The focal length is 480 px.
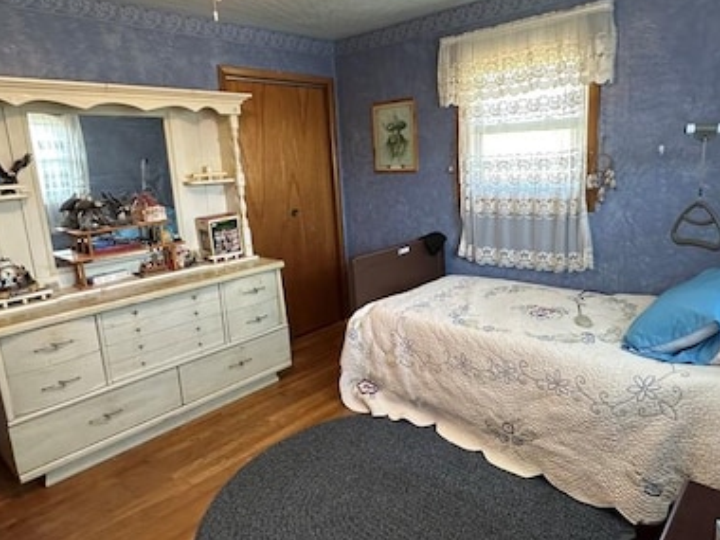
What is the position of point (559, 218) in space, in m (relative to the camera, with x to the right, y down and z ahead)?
(1.20, -0.31, 2.75)

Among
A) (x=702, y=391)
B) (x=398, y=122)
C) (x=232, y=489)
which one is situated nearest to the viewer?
(x=702, y=391)

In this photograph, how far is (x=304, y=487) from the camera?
2213mm

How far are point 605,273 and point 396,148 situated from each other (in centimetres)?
171

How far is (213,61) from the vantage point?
324 centimetres

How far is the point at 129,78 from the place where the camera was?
294 centimetres

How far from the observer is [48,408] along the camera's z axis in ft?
7.85

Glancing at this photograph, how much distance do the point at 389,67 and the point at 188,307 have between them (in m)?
2.16

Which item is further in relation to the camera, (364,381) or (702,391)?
(364,381)

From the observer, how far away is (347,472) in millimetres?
2288

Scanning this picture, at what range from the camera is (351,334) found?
9.31 ft

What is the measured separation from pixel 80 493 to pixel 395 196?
8.42 ft

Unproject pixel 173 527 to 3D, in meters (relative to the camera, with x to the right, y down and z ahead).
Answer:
(-0.73, 1.03, 2.10)

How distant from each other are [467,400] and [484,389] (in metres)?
0.12

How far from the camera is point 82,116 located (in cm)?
277

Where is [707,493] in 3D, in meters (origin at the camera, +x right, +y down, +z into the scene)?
(0.92, 0.58, 1.22)

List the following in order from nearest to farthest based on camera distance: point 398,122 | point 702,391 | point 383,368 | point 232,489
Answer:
point 702,391 < point 232,489 < point 383,368 < point 398,122

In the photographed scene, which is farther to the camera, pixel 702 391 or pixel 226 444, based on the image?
pixel 226 444

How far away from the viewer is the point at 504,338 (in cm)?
218

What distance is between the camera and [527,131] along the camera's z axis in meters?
2.80

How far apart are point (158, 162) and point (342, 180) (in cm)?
148

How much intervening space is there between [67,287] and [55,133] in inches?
32.4

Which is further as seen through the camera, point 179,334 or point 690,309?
point 179,334
